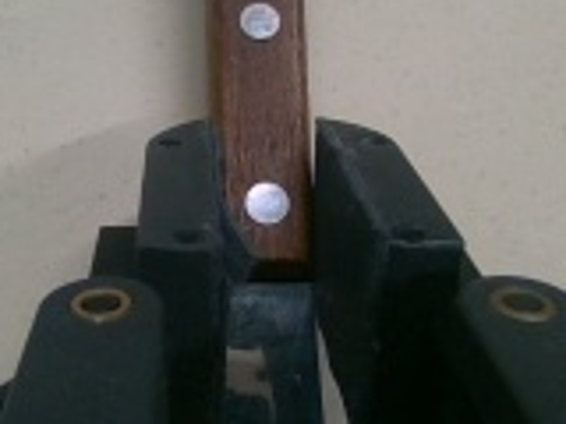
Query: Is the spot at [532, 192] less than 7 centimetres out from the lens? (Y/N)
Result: N
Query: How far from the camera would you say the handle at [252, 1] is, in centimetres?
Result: It's about 10.1 centimetres away.
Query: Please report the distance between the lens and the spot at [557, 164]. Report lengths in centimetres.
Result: It's 14.2 centimetres away.
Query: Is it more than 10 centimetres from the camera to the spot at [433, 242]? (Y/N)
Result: N
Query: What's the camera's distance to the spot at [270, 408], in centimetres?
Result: Its depth is about 9.1 centimetres.
